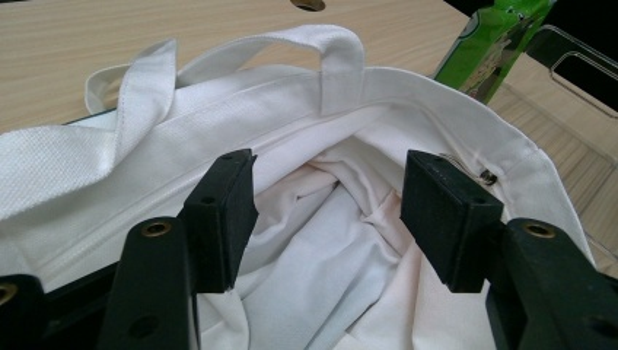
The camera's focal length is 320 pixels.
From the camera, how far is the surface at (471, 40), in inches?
7.2 inches
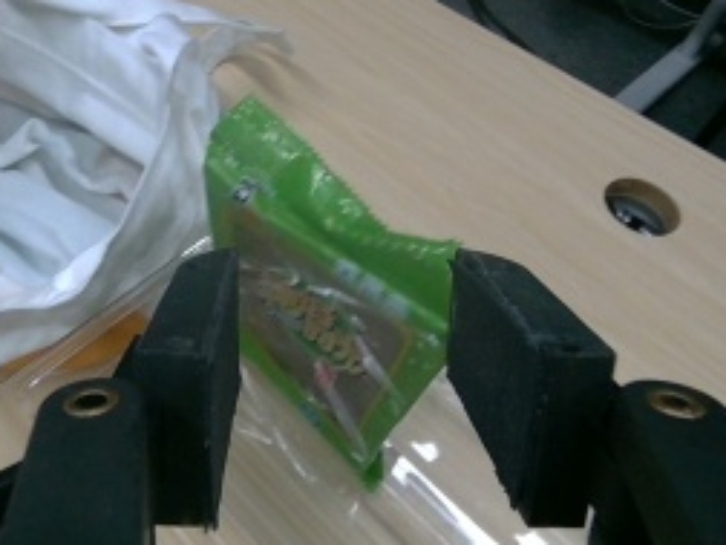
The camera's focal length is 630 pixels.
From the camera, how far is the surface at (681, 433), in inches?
2.7 inches
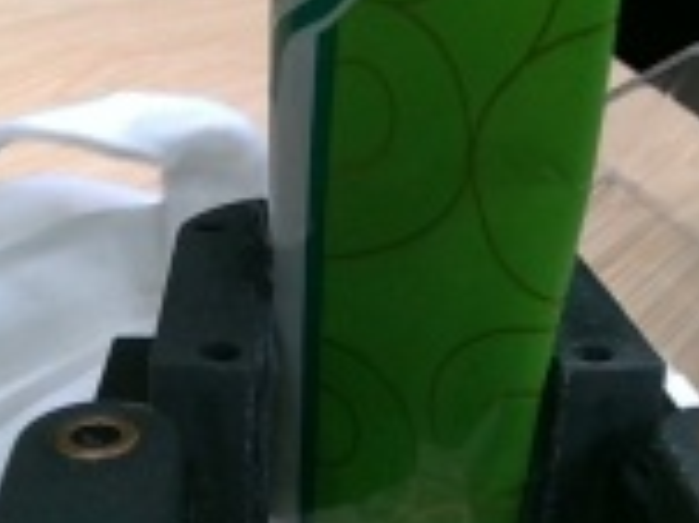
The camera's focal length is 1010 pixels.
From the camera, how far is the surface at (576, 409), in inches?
3.3 inches
